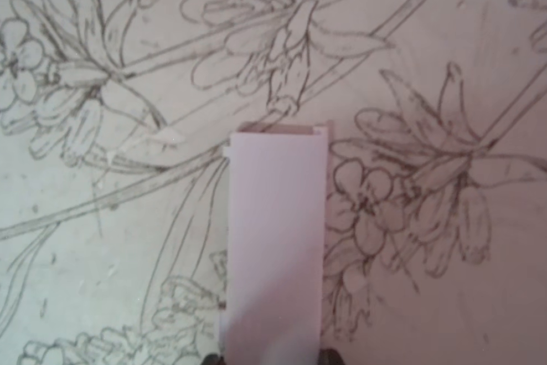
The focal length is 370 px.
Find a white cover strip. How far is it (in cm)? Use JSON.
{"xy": [275, 239], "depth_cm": 9.4}
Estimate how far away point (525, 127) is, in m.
0.088
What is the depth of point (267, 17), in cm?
9.4
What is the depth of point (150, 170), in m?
0.100
